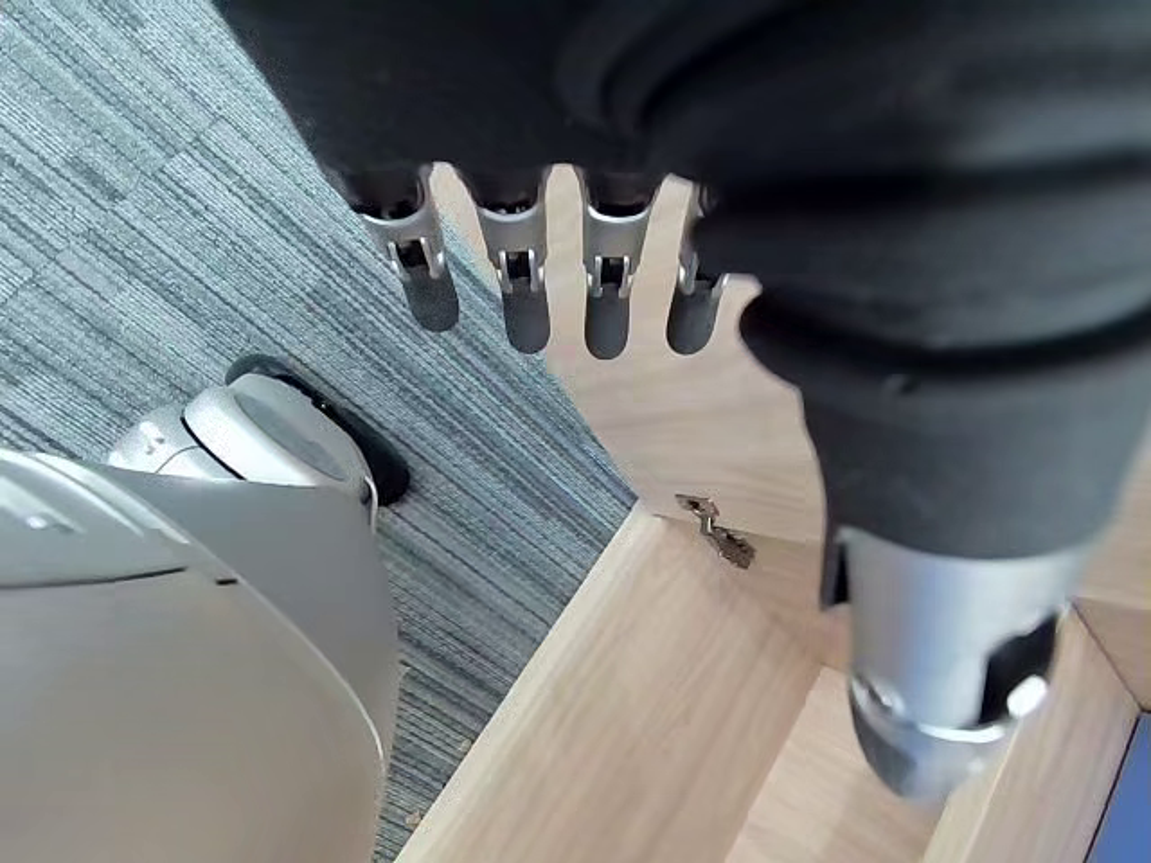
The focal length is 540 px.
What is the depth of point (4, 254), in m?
0.437
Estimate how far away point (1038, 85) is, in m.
0.037
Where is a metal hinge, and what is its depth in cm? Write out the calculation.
Pixel: (732, 547)
Edge pixels: (687, 495), (749, 565)
Apparent size = √((749 − 687)² + (565 − 495)²) = 94 px
Physical size ≈ 10.0 cm
Distance = focal length × physical size ÷ apparent size = 540 × 10.0 ÷ 94 = 57.4 cm
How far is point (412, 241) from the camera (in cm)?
13.2
